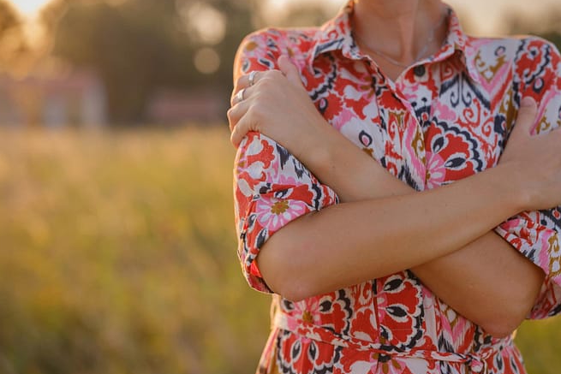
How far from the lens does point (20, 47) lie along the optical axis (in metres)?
10.6

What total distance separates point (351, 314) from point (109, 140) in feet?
33.7

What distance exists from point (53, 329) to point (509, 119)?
332 centimetres

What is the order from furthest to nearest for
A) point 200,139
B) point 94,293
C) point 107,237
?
point 200,139
point 107,237
point 94,293

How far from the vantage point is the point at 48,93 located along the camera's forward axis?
3182cm

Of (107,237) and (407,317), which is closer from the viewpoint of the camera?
(407,317)

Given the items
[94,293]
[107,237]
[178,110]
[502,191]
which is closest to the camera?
[502,191]

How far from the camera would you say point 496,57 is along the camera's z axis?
1.44 metres

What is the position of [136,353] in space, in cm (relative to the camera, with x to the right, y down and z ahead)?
(-85, 99, 372)

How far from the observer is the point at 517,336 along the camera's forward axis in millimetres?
3333

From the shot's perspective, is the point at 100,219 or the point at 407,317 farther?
the point at 100,219

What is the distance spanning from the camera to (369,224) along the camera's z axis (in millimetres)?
1213

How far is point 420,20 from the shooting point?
1.49m

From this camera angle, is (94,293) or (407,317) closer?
(407,317)

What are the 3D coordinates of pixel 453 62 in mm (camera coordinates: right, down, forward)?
(391, -283, 1411)

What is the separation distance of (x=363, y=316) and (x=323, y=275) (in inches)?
6.2

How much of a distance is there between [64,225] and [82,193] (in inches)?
40.4

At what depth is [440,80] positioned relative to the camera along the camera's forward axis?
1.40m

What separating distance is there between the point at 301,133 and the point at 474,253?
427 mm

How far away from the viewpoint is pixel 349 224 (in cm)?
121

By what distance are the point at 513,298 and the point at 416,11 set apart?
0.69m

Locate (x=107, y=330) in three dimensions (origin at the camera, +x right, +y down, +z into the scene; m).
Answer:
(-1.05, 0.87, 3.79)

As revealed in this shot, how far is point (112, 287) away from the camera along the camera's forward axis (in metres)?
4.32
